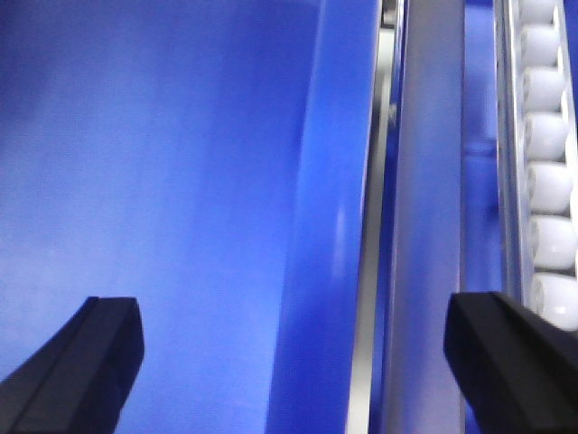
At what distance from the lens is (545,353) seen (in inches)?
3.26

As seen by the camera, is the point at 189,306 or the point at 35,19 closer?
the point at 189,306

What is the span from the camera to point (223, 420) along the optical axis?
8.99 inches

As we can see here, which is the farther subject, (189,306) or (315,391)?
(189,306)

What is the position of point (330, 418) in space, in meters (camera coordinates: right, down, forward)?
(0.014, 0.074, 0.155)

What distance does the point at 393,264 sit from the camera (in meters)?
0.247

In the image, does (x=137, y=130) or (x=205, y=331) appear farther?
(x=137, y=130)

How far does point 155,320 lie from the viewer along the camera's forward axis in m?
0.242

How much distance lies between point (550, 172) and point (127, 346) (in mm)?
275

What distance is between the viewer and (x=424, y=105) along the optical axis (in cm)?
27.7

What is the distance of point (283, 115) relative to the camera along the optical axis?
284 millimetres

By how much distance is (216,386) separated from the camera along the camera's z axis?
23.3 cm

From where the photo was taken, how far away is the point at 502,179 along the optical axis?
295mm

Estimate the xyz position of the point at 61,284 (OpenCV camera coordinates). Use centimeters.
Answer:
(-12.5, 4.5, 24.8)

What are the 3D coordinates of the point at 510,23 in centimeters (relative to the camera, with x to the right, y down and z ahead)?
(16.5, -13.2, 33.4)

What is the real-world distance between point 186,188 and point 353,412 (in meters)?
0.153

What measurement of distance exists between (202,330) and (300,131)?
13.0 centimetres

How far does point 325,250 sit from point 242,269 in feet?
0.299

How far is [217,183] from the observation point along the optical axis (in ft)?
0.883

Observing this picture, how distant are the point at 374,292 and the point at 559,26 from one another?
247 millimetres

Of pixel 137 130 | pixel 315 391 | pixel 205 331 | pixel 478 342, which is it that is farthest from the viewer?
pixel 137 130

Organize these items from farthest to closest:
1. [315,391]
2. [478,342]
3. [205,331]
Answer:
1. [205,331]
2. [315,391]
3. [478,342]

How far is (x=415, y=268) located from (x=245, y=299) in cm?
9.5
